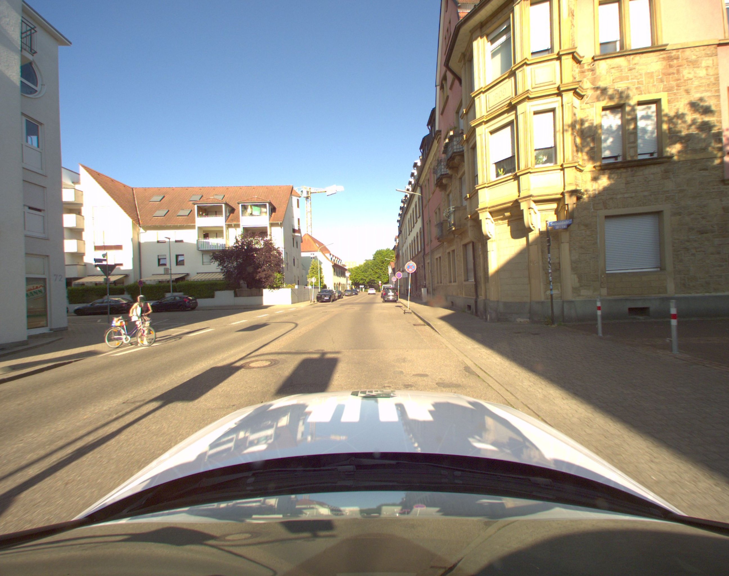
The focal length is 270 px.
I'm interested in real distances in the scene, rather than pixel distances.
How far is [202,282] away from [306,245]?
30077mm

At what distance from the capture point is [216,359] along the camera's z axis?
7362 mm

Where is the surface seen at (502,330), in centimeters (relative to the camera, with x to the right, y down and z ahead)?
(424, 138, 870)

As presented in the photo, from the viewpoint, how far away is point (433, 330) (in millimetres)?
9780

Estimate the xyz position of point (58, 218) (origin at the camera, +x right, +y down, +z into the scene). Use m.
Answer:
(-14.29, -3.07, 12.51)

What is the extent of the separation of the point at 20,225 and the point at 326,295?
2521cm

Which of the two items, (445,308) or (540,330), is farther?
(445,308)

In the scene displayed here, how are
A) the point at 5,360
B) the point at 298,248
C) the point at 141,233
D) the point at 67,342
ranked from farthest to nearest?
the point at 298,248 > the point at 141,233 > the point at 67,342 > the point at 5,360

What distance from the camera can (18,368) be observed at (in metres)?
7.50

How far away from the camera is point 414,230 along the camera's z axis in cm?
3108

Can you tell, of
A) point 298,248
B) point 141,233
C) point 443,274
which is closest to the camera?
point 443,274

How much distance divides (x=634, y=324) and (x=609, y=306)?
2.77 ft

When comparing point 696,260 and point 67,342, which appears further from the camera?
point 67,342

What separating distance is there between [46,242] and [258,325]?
31.7ft

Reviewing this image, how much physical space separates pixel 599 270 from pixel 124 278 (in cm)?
4058

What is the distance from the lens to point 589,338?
267 inches

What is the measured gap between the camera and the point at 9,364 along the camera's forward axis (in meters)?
7.52

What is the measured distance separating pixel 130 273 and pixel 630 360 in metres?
40.6

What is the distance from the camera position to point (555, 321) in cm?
885

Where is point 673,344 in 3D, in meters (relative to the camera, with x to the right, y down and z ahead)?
(6.39, 1.21, 5.73)

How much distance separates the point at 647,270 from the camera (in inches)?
342

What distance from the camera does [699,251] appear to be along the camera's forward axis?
27.1 feet
